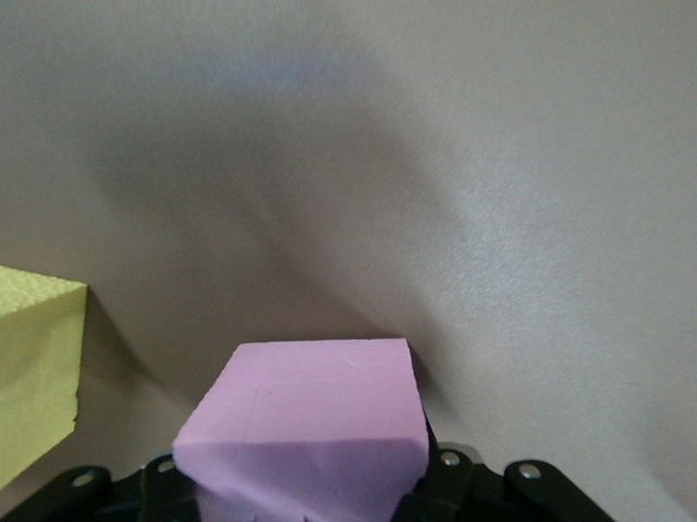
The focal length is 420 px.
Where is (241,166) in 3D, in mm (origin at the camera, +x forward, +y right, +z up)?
(147, -38, 33)

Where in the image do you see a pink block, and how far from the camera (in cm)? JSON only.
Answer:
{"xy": [306, 430], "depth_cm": 10.1}

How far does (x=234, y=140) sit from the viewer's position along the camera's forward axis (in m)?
0.145

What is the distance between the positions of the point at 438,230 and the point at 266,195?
6.2cm

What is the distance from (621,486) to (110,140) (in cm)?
23.1

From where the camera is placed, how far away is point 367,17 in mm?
136

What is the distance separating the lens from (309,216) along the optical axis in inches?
5.86

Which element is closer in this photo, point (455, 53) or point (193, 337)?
point (455, 53)

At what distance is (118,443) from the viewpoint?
0.556ft

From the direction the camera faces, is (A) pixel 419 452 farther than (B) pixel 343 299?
No

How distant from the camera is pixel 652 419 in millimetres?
156

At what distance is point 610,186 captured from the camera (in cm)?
14.2

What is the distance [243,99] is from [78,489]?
0.121 meters

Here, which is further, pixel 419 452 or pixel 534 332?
pixel 534 332

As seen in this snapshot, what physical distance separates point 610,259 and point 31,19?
215 mm

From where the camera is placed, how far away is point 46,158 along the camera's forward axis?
150 millimetres

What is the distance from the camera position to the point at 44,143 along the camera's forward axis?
14.9cm

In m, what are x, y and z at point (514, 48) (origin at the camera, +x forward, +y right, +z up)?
(0.135, 0.053, 0.070)
